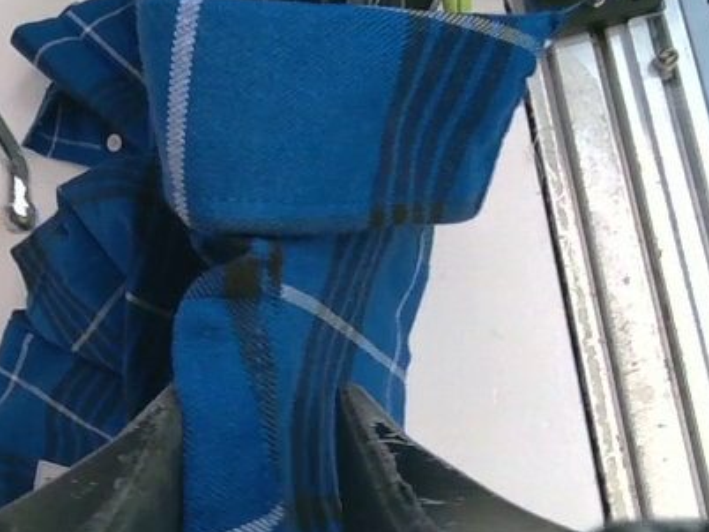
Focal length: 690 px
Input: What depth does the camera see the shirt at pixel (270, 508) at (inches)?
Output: 4.9
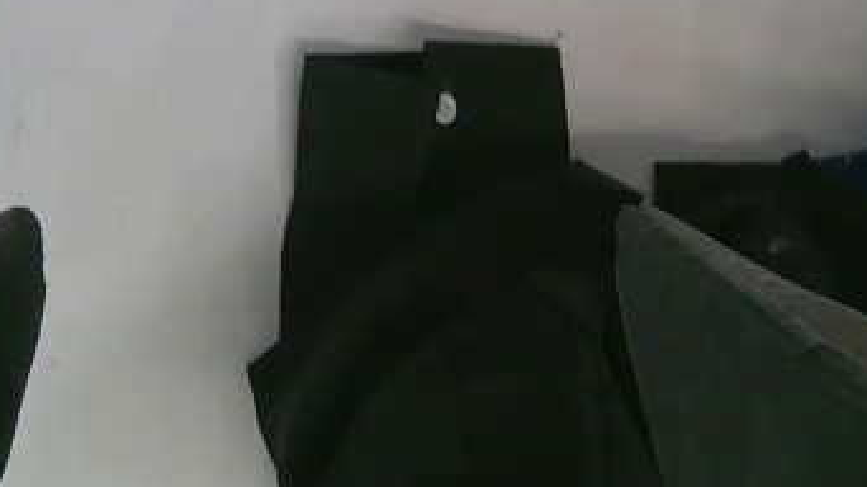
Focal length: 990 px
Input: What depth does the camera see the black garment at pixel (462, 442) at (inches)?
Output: 11.5
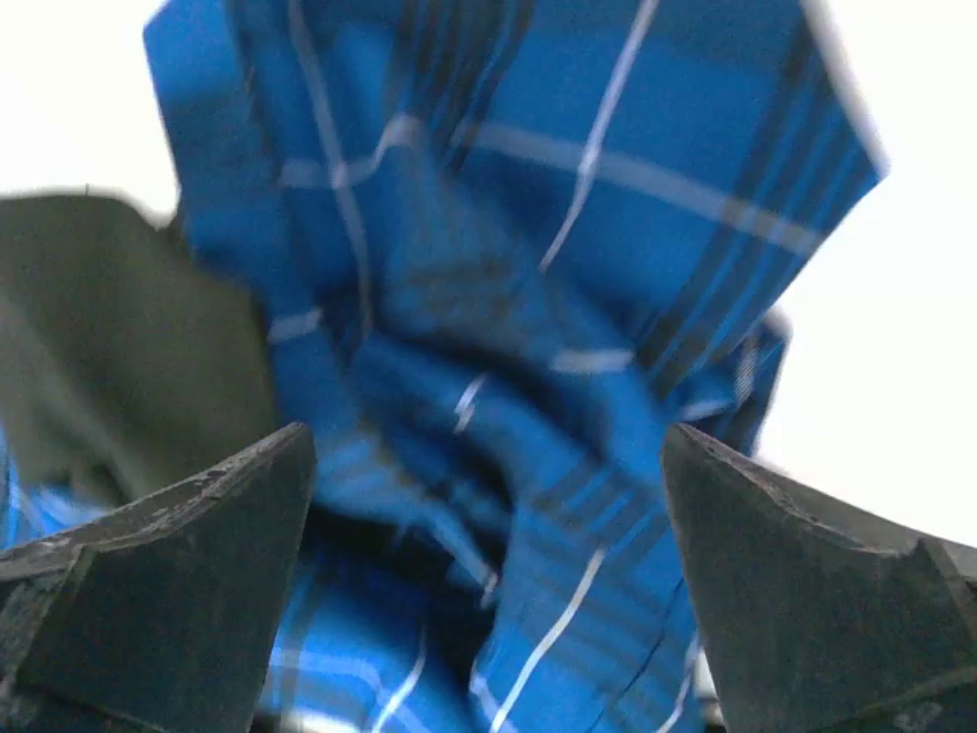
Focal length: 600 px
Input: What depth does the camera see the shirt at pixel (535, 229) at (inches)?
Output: 8.0
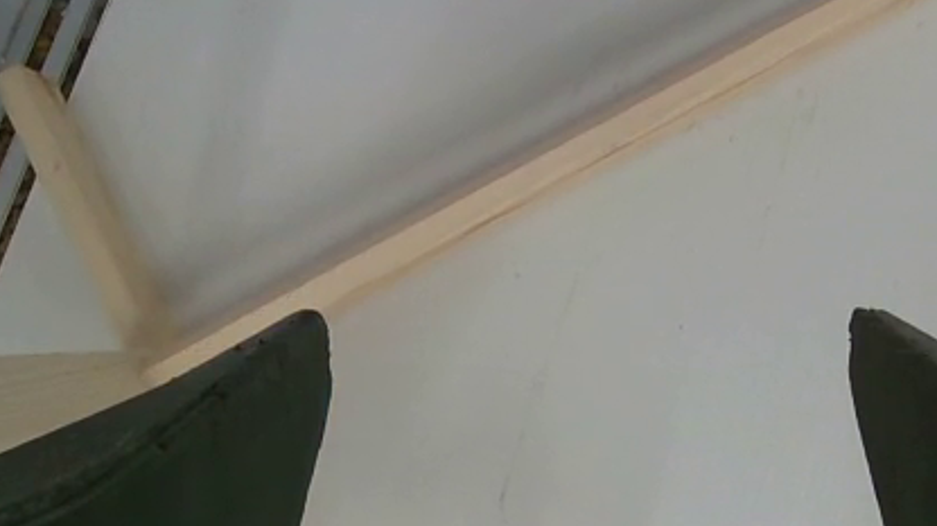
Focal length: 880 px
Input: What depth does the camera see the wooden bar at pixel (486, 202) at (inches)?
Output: 12.9
